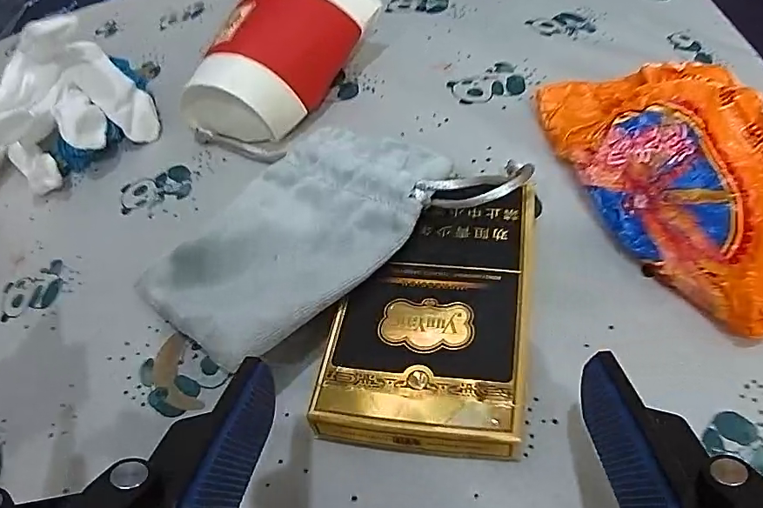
What's the z-distance of the cup at (287, 50) from the camera? 21.4 cm
Distance of the wrapper at (679, 185) from the lens? 18.0 cm
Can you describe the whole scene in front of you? A grey drawstring pouch is resting partly on a black and gold cigarette box, between my two gripper fingers. Behind them is a red and white paper cup lying on its side, with a bundle of white and blue fabric to the left and a crinkled orange wrapper to the right. Everything is on a light cloth with a panda print.
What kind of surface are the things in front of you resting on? They are on a light grey covering printed with pandas and small dark specks.
What does the cigarette box at (426, 333) measure across? 5.2 cm
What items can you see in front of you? Grey pouch, cigarette box, paper cup, orange wrapper, white and blue fabric bundle
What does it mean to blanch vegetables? Boil them briefly, then cool them in ice water
